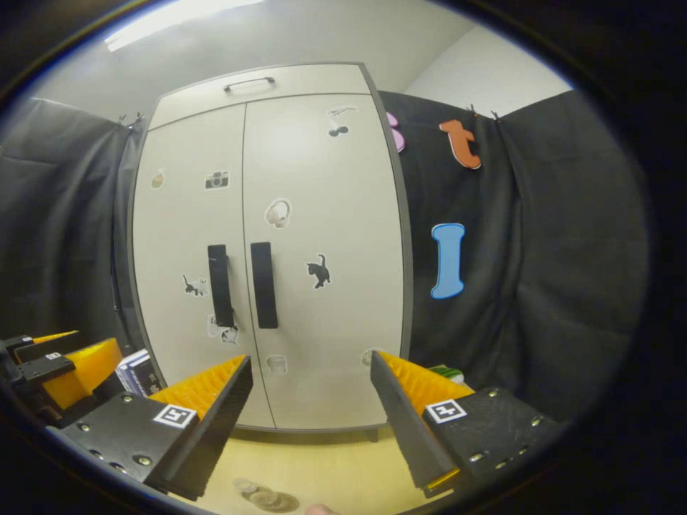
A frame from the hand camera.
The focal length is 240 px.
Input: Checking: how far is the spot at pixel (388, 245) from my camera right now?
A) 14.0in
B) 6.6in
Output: A)
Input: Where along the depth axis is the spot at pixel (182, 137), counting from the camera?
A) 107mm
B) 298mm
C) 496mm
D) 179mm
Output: B)
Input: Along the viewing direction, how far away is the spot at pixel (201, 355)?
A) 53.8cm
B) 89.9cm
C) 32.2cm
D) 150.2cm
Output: C)
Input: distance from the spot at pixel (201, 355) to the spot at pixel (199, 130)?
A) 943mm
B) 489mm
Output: B)
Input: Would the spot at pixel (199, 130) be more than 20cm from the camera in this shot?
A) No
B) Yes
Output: B)
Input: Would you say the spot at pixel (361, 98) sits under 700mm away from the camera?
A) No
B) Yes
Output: B)
